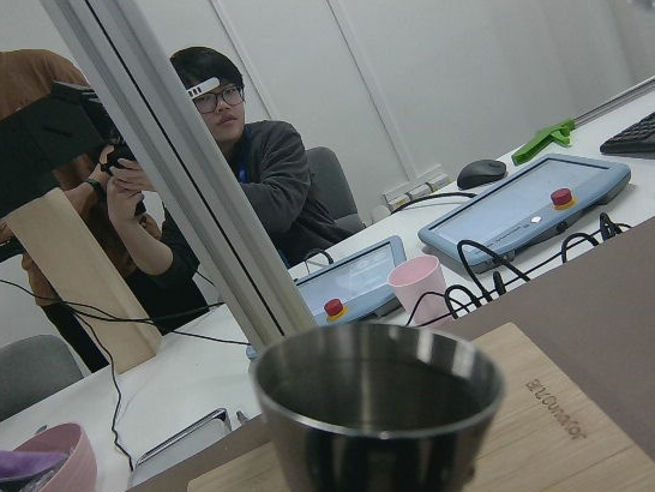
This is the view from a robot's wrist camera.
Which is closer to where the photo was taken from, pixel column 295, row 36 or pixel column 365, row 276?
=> pixel column 365, row 276
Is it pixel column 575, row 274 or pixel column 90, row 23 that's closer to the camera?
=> pixel column 90, row 23
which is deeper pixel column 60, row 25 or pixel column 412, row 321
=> pixel column 412, row 321
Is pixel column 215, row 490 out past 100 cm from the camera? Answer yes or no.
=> No
